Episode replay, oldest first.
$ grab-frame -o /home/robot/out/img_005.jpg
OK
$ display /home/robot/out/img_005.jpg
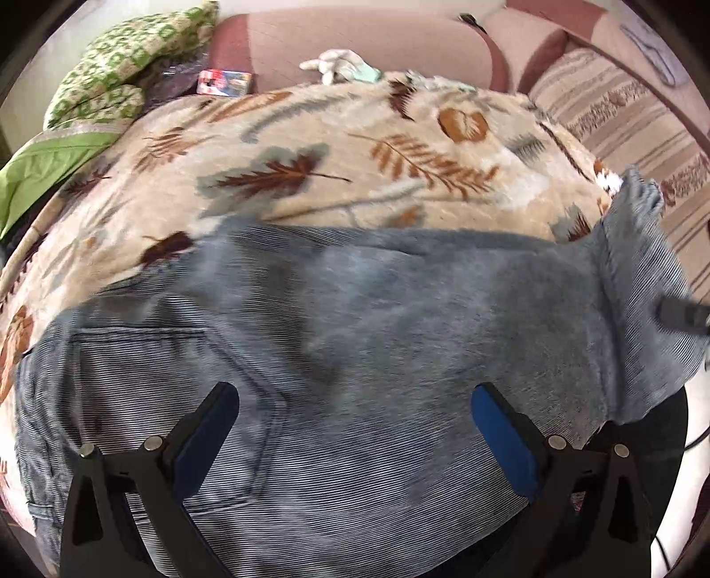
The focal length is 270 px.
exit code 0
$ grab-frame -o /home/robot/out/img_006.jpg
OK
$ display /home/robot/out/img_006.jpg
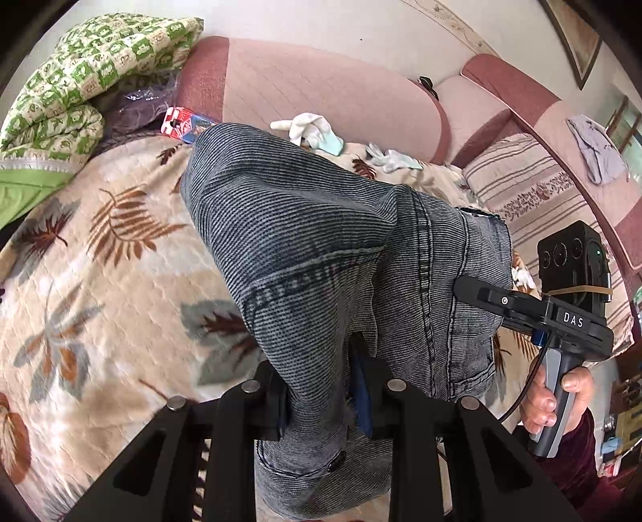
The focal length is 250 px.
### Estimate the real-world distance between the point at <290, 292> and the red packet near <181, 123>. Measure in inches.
19.0 in

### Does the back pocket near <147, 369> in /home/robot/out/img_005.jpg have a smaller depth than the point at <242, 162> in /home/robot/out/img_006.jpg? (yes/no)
No

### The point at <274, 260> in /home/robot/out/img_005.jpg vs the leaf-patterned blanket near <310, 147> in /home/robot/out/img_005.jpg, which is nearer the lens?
The point at <274, 260> in /home/robot/out/img_005.jpg

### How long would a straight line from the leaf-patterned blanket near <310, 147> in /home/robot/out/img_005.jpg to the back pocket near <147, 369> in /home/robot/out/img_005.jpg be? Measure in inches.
11.1 in

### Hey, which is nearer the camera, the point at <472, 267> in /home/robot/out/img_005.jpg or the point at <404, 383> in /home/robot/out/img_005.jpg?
The point at <404, 383> in /home/robot/out/img_005.jpg

